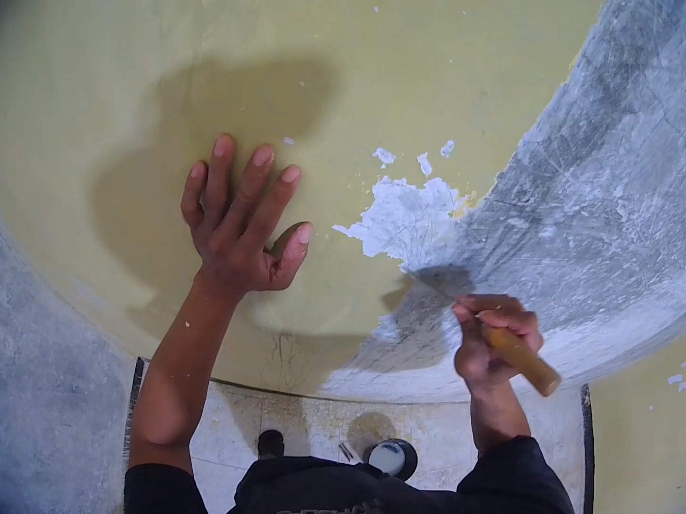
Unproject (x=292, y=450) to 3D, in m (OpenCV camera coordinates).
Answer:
(-0.249, 0.926, 1.139)

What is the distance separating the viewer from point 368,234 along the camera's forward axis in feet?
0.828

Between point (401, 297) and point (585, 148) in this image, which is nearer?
point (585, 148)

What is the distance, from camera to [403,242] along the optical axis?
10.14 inches

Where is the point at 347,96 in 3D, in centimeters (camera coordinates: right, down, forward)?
(0.2, -9.2, 14.7)

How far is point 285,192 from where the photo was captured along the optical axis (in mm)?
194

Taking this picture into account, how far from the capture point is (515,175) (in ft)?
0.585

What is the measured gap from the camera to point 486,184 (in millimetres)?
190

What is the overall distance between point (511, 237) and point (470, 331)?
9.6 centimetres

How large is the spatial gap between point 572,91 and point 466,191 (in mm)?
112

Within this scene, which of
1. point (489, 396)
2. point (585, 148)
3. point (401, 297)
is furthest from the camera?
point (401, 297)

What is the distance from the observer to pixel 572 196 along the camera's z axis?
183 millimetres

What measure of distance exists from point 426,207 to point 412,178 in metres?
0.032

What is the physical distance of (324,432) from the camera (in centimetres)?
122.7

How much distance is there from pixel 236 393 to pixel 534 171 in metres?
1.455

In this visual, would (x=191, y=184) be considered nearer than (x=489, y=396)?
Yes

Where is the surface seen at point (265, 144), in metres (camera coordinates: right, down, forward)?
(-0.052, -0.074, 0.176)

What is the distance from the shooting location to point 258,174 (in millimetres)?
187

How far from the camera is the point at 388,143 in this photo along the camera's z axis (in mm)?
174

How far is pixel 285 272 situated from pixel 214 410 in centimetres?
130.0

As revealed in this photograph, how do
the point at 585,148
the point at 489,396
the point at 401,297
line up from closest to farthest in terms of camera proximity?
the point at 585,148
the point at 489,396
the point at 401,297

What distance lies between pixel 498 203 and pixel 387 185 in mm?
92
